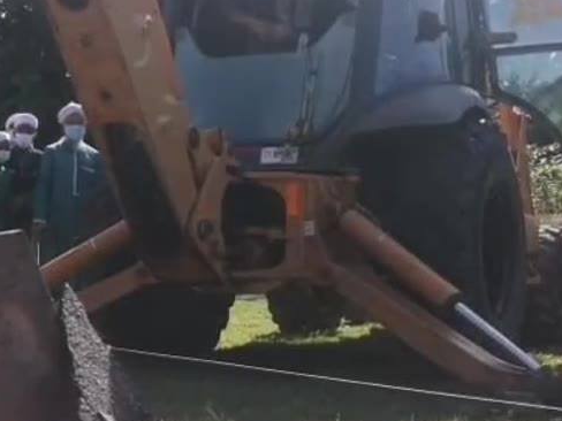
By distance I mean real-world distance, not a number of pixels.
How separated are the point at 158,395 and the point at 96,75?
156 cm

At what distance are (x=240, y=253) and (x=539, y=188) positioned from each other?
16.8m

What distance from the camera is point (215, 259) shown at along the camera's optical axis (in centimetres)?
740

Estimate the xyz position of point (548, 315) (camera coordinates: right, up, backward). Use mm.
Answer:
(1707, -670, -10130)

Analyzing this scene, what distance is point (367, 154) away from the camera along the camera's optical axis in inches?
321

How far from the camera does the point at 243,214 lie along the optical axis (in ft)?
26.0

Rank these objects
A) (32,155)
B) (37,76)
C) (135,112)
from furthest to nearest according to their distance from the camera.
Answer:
(37,76)
(32,155)
(135,112)

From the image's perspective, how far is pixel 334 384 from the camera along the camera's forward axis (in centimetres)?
800

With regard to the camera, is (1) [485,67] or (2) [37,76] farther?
(2) [37,76]

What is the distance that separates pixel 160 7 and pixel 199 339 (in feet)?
6.46

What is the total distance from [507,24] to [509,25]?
0.06ft

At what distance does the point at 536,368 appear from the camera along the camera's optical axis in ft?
23.2

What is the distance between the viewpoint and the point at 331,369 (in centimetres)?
887

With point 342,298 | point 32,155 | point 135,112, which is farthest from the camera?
point 32,155

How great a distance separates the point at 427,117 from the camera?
782 cm

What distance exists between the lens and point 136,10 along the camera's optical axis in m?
6.79

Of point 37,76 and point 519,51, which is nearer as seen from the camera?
point 519,51

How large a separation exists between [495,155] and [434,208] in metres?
0.58

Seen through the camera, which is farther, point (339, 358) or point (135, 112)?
point (339, 358)

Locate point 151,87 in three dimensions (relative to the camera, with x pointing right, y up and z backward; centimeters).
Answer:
(-57, 54, -689)

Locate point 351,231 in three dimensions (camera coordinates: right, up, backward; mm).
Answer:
(338, -101, -7542)

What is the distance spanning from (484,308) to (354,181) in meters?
0.91

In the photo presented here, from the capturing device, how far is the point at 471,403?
7153 mm
